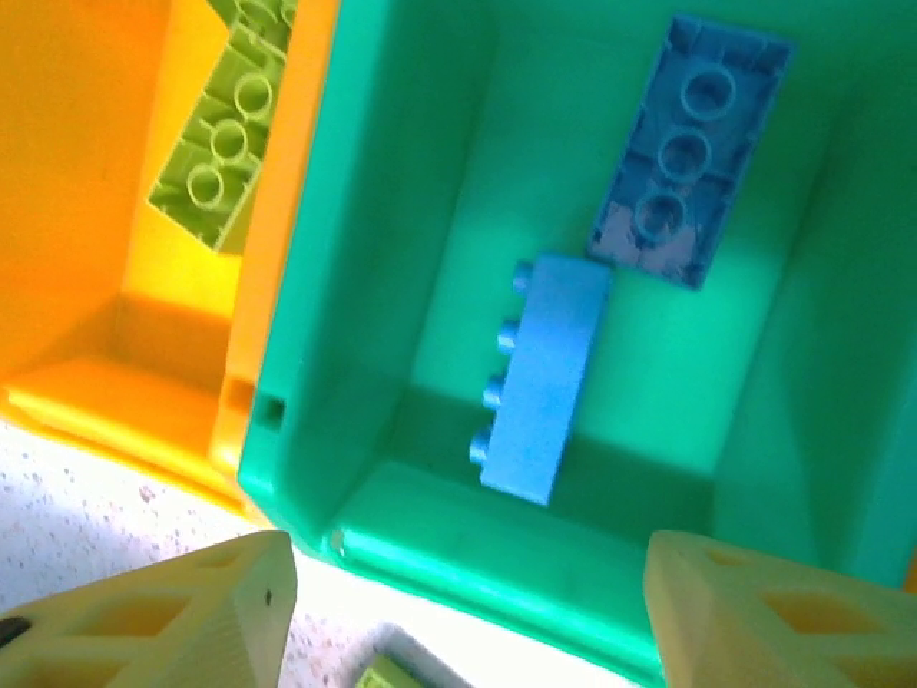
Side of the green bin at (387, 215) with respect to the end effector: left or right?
Left

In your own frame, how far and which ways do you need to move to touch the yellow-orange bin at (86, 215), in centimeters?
Left by 13.0 cm, up by 2.9 cm, forward by 12.2 cm

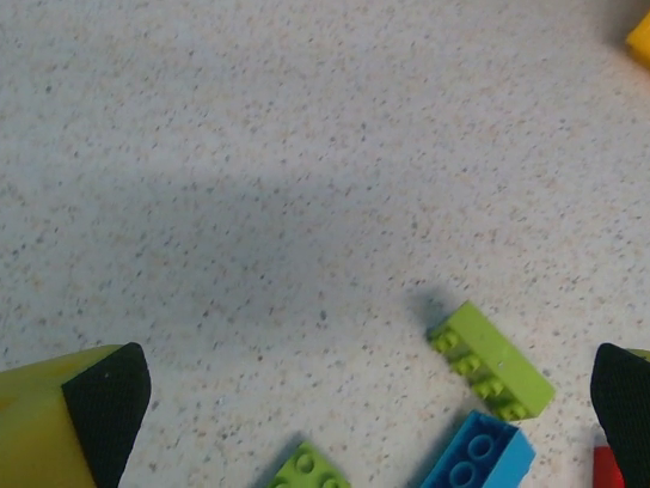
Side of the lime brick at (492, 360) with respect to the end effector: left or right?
Right

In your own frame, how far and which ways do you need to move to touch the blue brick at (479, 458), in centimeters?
Right by 5.2 cm, down by 13.7 cm, forward by 7.4 cm

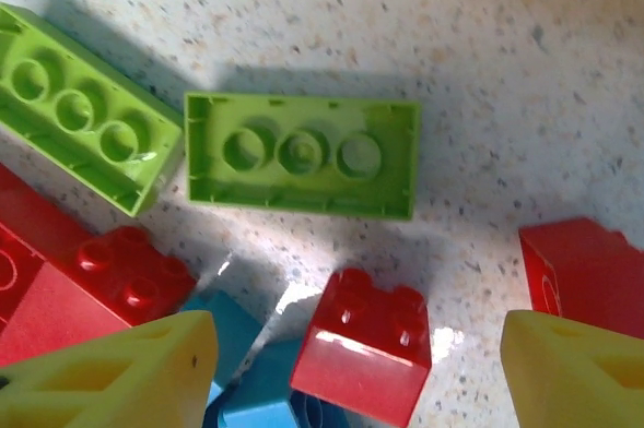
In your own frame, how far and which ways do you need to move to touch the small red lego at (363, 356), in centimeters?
Right by 0.2 cm, down by 1.6 cm, forward by 0.7 cm

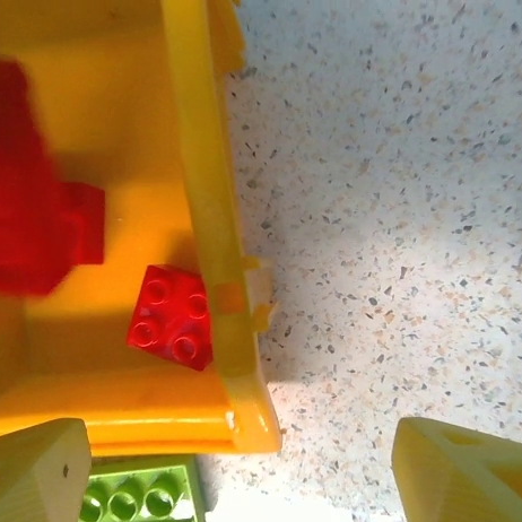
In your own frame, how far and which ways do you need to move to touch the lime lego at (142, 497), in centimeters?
Left by 3.9 cm, down by 9.1 cm, forward by 5.4 cm

